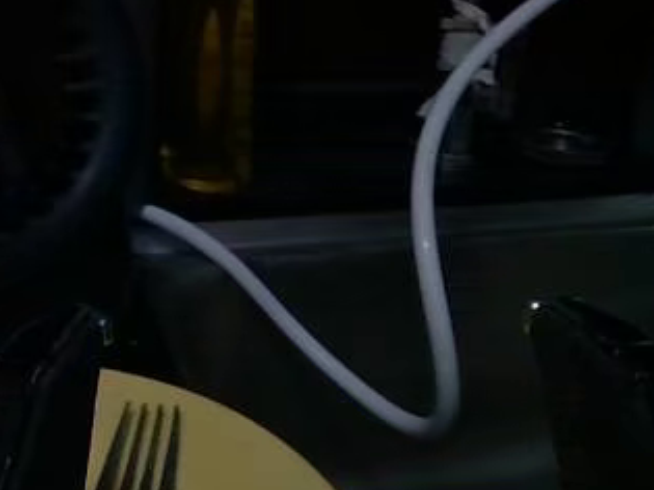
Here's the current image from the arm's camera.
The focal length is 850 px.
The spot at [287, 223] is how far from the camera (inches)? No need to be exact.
21

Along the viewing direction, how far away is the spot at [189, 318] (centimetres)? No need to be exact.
50

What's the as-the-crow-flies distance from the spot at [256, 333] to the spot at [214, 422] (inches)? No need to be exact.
10

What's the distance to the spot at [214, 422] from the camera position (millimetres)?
265

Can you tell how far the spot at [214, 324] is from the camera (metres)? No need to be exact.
0.50

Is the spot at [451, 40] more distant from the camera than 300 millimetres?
yes

